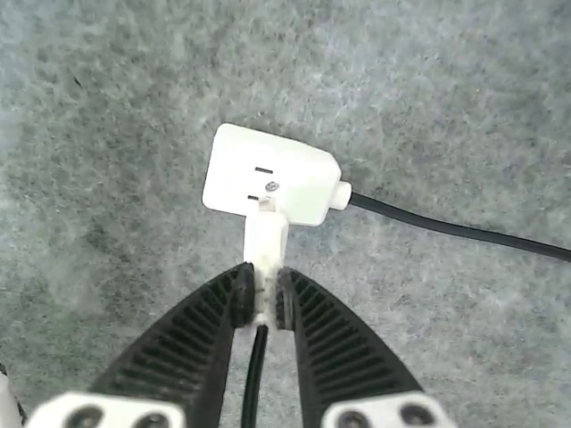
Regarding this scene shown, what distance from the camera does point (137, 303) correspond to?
20.0 cm

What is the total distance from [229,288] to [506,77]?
0.131 m

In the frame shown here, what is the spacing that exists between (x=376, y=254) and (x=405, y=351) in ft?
0.201

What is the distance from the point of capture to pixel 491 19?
14.8 centimetres

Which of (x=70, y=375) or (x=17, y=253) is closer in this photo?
(x=17, y=253)

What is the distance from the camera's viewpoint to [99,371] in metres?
0.220

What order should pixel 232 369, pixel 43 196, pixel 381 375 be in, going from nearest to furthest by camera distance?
pixel 381 375
pixel 43 196
pixel 232 369

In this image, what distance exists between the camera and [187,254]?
18.8cm

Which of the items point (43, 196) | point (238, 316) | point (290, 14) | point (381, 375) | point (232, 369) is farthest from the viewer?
point (232, 369)

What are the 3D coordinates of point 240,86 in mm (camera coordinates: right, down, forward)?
(-21, -50, 158)

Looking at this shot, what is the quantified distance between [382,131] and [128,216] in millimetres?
116

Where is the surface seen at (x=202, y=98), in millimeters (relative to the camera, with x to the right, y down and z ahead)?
(-36, -46, 160)

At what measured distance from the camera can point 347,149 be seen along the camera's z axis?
167 mm

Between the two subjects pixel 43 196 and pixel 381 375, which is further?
pixel 43 196

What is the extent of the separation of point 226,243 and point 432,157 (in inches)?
3.87

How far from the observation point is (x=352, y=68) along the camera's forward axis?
0.509 feet

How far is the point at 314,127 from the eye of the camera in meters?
0.164

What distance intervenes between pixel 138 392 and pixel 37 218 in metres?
0.138

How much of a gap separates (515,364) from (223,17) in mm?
218

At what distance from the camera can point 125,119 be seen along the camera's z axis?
0.163 meters

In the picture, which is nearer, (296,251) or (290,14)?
(290,14)

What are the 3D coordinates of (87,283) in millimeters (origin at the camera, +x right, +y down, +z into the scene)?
(-100, 33, 195)

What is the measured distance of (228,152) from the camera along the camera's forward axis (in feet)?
0.485
